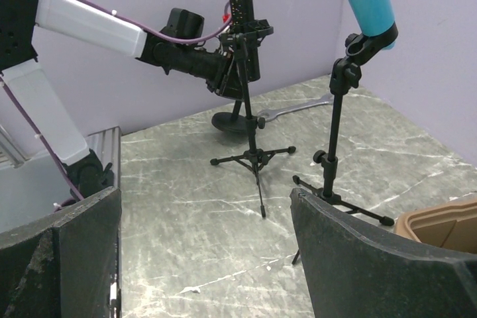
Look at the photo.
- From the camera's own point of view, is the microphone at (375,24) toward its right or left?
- Right
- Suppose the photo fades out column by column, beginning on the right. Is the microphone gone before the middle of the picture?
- Yes
